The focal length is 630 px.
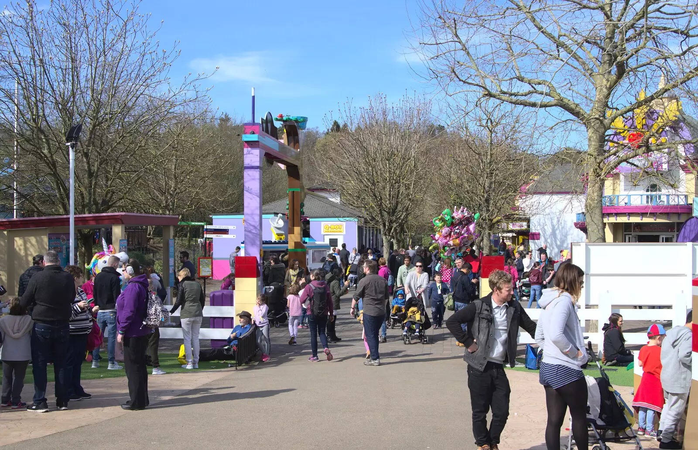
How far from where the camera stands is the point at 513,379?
9578 mm

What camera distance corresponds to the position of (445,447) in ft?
20.1

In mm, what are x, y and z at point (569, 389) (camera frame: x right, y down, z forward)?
(1759, 1318, 5008)

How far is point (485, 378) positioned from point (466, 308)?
63cm

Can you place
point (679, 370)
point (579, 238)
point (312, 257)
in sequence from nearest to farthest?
1. point (679, 370)
2. point (312, 257)
3. point (579, 238)

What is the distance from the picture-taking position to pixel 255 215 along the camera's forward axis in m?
13.8

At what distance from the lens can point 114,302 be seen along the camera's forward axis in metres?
10.2

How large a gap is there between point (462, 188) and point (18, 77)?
21.9 meters

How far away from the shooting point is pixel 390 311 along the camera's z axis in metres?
15.0

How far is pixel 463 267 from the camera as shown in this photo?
1284 centimetres

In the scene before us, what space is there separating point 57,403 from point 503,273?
17.9 feet

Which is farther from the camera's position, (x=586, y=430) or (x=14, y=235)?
(x=14, y=235)

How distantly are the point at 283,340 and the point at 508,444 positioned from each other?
8.18 metres

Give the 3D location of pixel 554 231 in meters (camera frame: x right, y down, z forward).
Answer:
(17.57, 0.56, 53.50)

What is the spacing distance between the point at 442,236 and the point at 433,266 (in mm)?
7922

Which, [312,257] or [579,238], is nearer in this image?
[312,257]

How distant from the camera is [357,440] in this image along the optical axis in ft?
20.7

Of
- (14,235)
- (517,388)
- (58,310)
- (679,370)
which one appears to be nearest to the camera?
(679,370)

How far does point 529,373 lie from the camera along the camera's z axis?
10.1 metres

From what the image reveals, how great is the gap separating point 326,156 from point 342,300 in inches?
733

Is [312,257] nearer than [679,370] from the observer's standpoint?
No

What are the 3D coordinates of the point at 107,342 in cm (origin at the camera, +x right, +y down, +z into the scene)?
(-485, 236, 1257)

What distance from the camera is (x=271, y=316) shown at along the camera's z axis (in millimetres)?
15539
